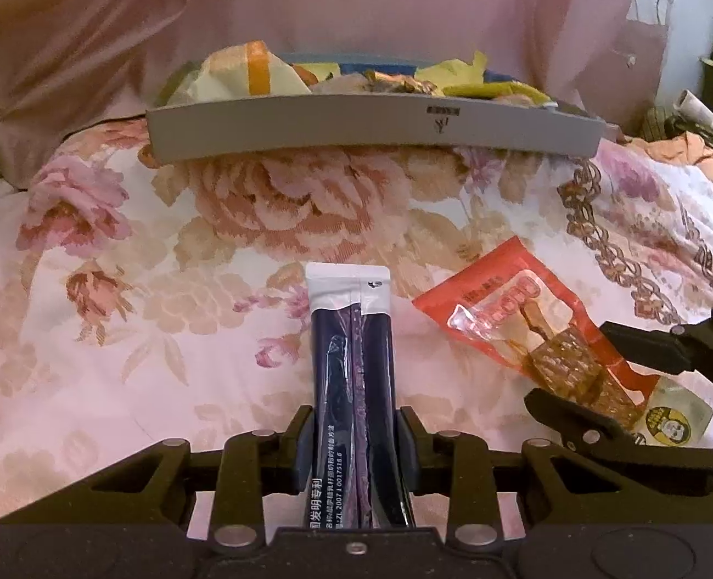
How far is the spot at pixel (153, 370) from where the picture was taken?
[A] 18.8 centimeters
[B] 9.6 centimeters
A

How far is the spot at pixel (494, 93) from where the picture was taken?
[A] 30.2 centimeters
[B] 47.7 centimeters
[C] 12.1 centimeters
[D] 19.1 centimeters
A

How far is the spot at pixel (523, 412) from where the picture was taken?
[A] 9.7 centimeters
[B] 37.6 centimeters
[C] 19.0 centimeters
C

